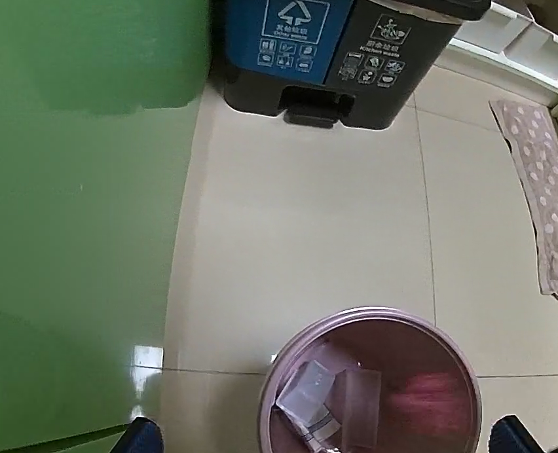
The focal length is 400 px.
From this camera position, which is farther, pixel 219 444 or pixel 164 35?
pixel 219 444

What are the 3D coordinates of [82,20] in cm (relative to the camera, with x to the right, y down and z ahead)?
(-10.5, -11.4, 17.6)

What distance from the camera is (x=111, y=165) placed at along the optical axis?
0.28m

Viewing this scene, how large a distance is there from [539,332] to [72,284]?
0.83 metres

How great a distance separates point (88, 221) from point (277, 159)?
543 millimetres

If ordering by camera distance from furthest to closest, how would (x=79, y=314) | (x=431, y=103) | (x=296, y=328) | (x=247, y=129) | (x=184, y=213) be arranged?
(x=431, y=103) → (x=247, y=129) → (x=184, y=213) → (x=296, y=328) → (x=79, y=314)

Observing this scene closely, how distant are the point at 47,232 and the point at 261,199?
1.795 feet

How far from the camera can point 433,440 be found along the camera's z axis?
36.9 centimetres

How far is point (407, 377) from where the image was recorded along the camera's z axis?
43.8cm

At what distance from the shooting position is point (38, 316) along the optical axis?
0.17 meters

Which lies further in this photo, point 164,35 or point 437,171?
point 437,171

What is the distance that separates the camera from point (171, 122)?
1.610 feet

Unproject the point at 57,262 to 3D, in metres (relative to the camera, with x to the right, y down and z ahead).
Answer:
(-0.121, 0.014, 0.196)

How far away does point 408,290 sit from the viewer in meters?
0.69

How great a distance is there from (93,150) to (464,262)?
692mm

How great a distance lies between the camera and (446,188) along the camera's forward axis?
0.79 metres

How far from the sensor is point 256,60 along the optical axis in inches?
26.10

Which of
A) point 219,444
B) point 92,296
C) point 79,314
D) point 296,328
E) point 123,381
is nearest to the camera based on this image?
point 79,314

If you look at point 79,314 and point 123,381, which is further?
point 123,381

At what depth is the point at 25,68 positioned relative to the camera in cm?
13.4

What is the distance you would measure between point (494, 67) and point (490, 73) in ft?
0.08

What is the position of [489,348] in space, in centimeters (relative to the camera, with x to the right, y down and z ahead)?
(39.7, 21.9, 66.0)

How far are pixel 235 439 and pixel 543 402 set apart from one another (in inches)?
24.12
